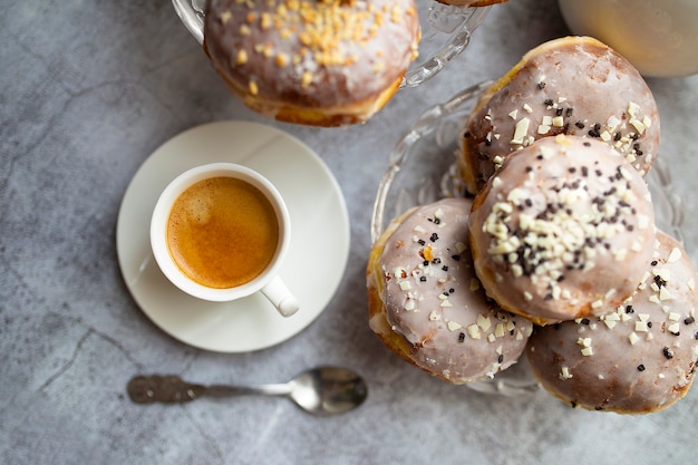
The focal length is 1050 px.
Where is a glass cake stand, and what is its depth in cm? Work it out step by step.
Position in the image: (442, 178)
Opposite edges: (393, 149), (682, 241)
Apparent size = √((682 - 393)² + (241 - 149)²) = 303 px
Real size ≈ 15.6 cm
Depth = focal length · real size / apparent size = 1050 · 15.6 / 303 = 54.1 cm
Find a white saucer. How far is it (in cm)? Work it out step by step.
Position in the image: (299, 264)
Opposite edges: (154, 320), (321, 160)
Apparent size = √((321 - 154)² + (320 - 160)²) = 231 px
Real size ≈ 11.9 cm
Depth = focal length · real size / apparent size = 1050 · 11.9 / 231 = 54.1 cm
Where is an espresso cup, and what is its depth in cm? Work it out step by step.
Position in the image: (223, 235)
Opposite edges: (171, 182), (297, 309)
Apparent size = √((297 - 171)² + (309 - 182)²) = 179 px
Real size ≈ 8.9 cm
Depth = focal length · real size / apparent size = 1050 · 8.9 / 179 = 52.2 cm
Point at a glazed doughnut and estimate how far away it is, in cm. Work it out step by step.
Position in the image: (561, 106)
Opposite edges: (465, 131), (648, 88)
Apparent size = √((648 - 465)² + (131 - 88)²) = 188 px
Real size ≈ 8.6 cm
Depth = focal length · real size / apparent size = 1050 · 8.6 / 188 = 48.0 cm
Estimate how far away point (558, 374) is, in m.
0.490
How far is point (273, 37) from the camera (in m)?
0.426
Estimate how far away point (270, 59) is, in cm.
42.5
